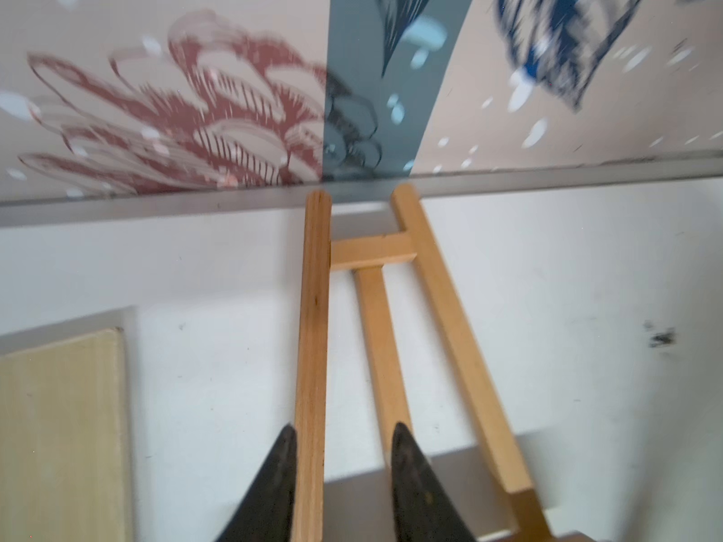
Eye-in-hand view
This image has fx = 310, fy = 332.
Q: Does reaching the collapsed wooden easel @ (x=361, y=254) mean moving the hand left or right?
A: right
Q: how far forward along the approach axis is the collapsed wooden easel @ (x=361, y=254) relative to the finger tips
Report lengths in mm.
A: 131
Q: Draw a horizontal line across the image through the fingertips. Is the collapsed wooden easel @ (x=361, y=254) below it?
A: no
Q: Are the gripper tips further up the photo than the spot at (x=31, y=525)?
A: yes
